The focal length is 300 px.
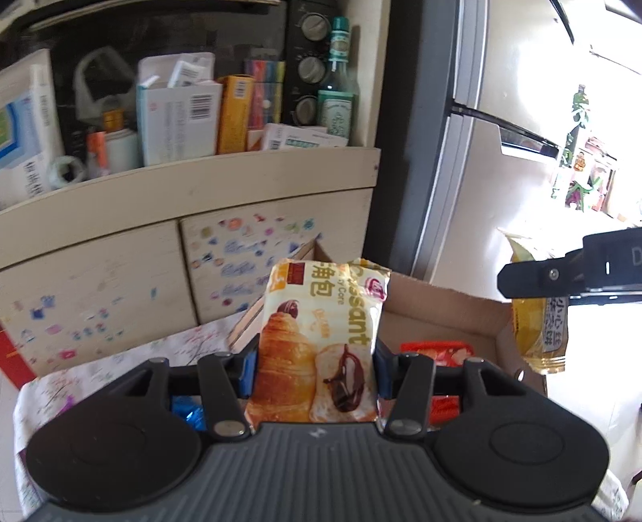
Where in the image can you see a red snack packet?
[437, 351]

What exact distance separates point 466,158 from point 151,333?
0.46 metres

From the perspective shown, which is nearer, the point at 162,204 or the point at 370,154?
the point at 162,204

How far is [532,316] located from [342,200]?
11.94 inches

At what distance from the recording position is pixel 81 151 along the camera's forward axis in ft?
0.78

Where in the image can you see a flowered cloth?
(120, 370)

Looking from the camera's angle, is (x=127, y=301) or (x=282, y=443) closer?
(x=282, y=443)

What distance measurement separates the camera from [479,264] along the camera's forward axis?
51.0cm

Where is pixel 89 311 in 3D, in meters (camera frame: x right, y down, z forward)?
(-0.260, 0.047, 0.266)

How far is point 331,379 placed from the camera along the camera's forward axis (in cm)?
11.3

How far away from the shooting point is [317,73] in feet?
1.15

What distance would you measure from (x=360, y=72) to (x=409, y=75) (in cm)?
9.4

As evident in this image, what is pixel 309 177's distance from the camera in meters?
0.35

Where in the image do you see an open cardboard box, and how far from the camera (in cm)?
(450,313), 35.4 cm

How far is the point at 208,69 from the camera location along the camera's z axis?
22.2 cm

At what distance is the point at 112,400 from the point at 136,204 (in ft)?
0.82

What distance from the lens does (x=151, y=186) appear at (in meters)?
0.25

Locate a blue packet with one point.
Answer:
[187, 414]

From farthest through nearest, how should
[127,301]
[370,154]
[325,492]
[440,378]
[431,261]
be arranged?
[431,261] > [370,154] > [127,301] > [440,378] > [325,492]

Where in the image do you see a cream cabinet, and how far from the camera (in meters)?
(193,209), 0.288 meters

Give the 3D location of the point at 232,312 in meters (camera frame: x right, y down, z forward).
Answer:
(-0.113, 0.057, 0.387)

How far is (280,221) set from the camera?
0.36m

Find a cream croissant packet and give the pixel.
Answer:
[321,341]
